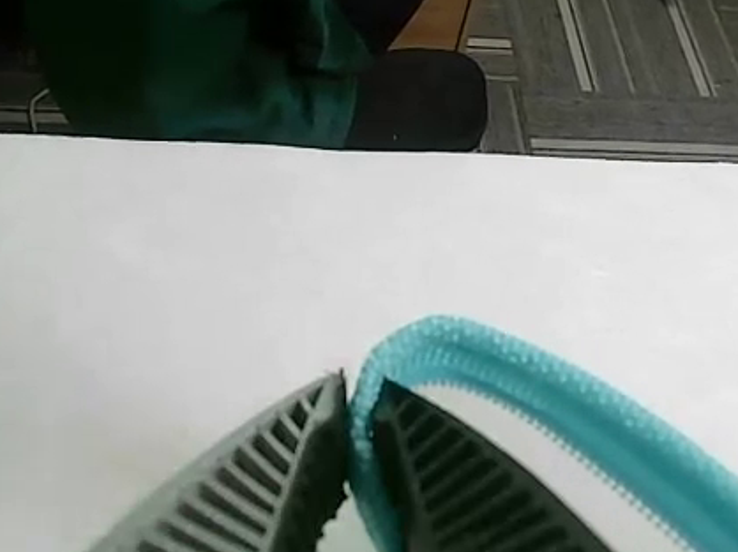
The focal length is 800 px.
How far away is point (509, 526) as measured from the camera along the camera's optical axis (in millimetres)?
100

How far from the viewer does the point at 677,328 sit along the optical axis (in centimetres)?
33.7

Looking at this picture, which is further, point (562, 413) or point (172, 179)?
point (172, 179)

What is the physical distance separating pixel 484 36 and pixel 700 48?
441 mm

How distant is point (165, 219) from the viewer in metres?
0.330

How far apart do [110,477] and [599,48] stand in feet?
4.721

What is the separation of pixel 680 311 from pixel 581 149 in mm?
1121

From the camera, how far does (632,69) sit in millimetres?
1507

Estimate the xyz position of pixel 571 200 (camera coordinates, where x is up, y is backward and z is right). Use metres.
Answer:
(0.034, -0.356, 0.091)

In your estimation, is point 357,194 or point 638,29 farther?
point 638,29

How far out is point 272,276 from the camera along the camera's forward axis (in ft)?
1.067

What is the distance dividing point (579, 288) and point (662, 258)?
1.71 inches

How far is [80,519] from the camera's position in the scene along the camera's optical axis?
28.2 cm

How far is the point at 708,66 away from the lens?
5.020 feet

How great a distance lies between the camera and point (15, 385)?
0.976ft

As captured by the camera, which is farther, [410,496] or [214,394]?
[214,394]

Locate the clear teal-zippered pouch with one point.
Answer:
[588, 424]

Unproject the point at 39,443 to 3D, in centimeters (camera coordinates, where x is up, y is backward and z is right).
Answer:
(-5.9, -29.0, -11.6)
